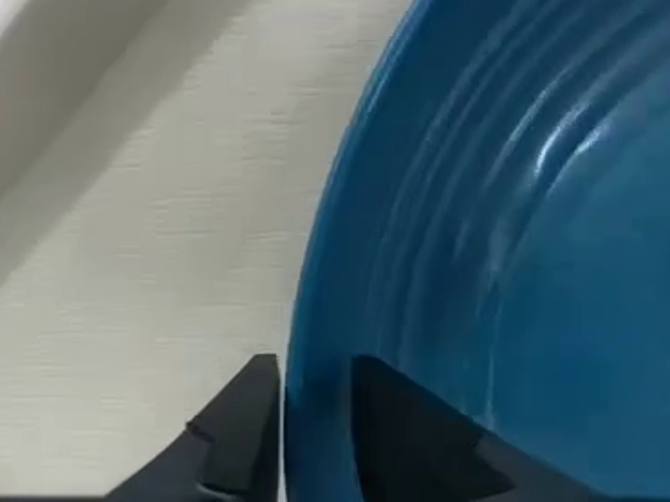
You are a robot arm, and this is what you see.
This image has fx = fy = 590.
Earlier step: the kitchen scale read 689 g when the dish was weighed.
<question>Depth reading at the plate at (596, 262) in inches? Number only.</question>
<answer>5.4</answer>
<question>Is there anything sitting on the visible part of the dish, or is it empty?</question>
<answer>The part of the dish in view is empty.</answer>
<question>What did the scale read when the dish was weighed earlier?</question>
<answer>689 g</answer>
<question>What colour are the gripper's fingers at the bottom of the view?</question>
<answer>The gripper's fingers are black.</answer>
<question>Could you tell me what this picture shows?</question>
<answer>A close-up of part of a glossy blue plate with ridged rings on a pale surface, with the two dark fingers of a gripper on either side of its rim.</answer>
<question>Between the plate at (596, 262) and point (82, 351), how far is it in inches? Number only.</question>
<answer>4.8</answer>
